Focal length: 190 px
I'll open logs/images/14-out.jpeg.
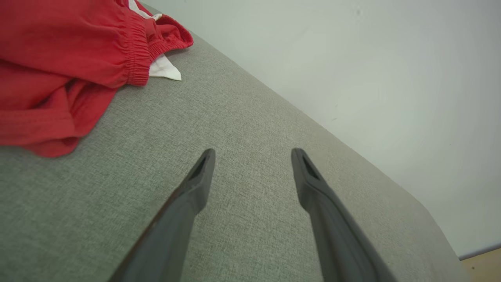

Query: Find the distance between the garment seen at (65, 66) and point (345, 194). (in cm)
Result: Roughly 33.5 centimetres
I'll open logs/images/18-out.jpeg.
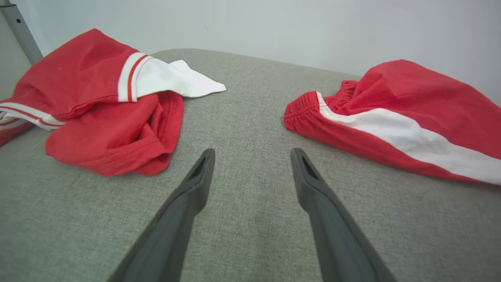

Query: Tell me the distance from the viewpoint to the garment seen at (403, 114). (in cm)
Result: Roughly 18.1 centimetres
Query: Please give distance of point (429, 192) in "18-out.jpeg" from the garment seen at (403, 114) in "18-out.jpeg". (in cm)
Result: Roughly 7.7 centimetres
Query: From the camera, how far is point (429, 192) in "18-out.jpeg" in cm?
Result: Roughly 16.6 centimetres
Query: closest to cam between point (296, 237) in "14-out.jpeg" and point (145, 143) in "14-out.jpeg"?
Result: Point (145, 143) in "14-out.jpeg"
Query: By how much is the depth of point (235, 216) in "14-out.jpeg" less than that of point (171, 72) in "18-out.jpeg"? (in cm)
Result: 11.1 centimetres
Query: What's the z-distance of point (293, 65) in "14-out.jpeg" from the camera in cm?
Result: Roughly 53.9 centimetres
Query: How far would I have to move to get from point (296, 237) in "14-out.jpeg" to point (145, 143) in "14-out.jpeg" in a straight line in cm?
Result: Roughly 16.2 centimetres
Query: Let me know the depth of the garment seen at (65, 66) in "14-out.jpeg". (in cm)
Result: Roughly 12.8 centimetres
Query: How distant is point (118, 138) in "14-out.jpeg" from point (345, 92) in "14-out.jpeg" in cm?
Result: Roughly 58.9 centimetres
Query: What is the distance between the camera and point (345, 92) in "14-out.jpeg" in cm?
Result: Roughly 56.5 centimetres
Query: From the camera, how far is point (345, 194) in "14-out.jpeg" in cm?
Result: Roughly 27.6 centimetres
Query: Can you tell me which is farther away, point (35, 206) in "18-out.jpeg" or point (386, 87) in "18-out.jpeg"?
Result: Point (386, 87) in "18-out.jpeg"
